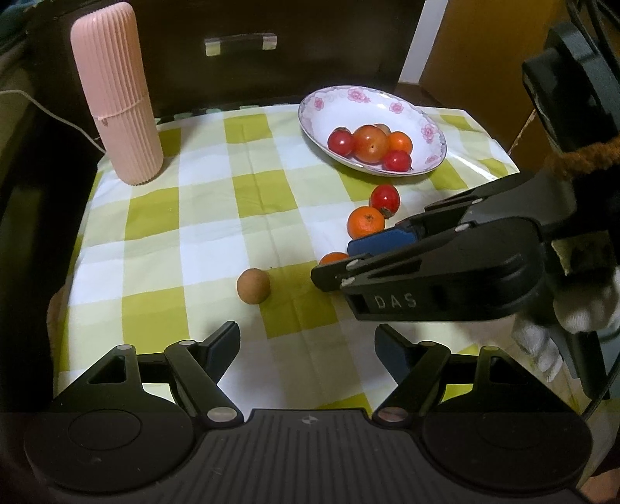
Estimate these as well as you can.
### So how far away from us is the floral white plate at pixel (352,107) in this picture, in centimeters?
36.0 cm

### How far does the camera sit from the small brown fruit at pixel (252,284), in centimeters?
20.6 cm

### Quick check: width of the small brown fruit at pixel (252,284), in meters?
0.025 m

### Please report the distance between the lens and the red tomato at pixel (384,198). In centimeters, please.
26.5 cm

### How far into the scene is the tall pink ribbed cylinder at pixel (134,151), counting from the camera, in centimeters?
23.0 cm

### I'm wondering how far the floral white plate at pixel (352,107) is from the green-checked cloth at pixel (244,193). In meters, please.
0.210 m

